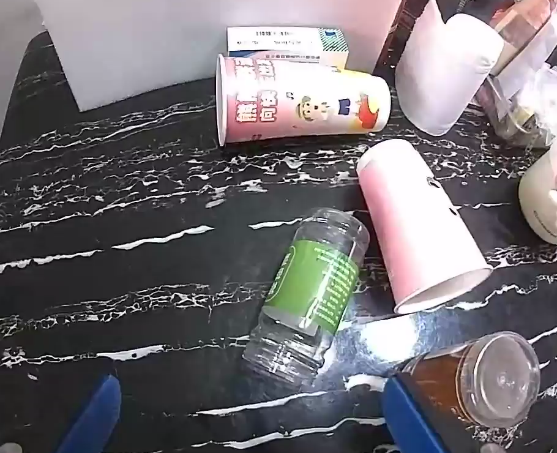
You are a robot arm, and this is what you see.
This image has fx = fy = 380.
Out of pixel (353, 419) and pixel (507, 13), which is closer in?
pixel (353, 419)
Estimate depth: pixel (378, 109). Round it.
35 centimetres
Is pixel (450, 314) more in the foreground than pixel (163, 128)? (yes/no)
yes
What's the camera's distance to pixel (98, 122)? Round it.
38 centimetres
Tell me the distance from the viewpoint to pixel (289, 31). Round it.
35 centimetres
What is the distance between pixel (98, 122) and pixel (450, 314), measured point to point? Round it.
42 centimetres
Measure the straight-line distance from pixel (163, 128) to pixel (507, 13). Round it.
41 centimetres
